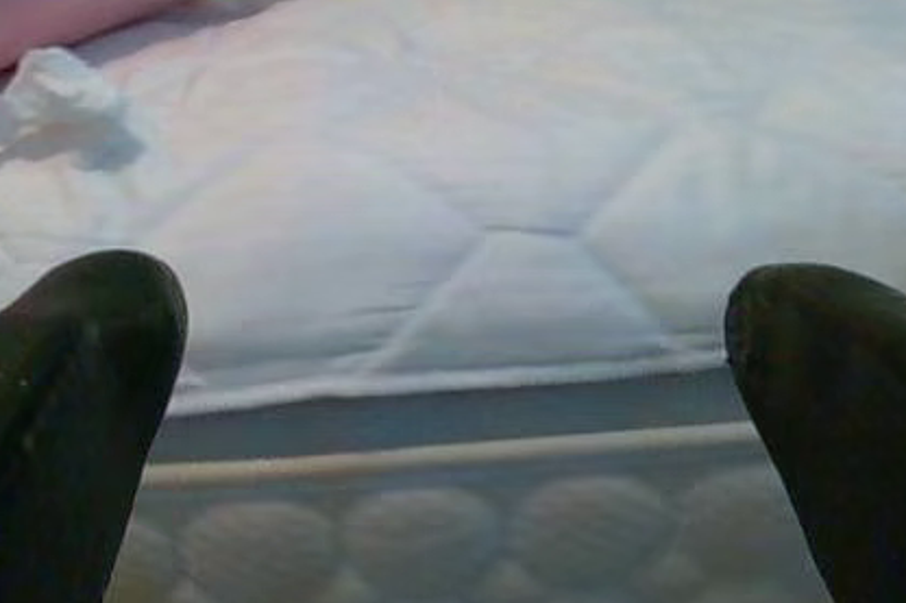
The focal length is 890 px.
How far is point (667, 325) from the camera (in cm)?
34.4
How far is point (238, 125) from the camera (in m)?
0.416
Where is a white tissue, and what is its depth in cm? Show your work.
Pixel: (55, 90)
Endpoints: (36, 50), (48, 127)
Span in the image = √((48 - 36)² + (127 - 50)²) = 78 px
True span ≈ 3.7 cm
Distance from the camera = focal length · true span / span in the image = 890 · 3.7 / 78 = 42.2 cm
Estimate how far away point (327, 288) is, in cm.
34.9
